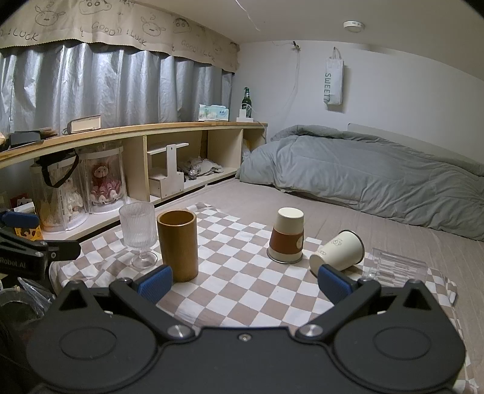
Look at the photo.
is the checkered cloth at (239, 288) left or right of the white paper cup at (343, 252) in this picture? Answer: Left
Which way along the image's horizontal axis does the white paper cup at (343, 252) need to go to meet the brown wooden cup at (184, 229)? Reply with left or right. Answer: Left
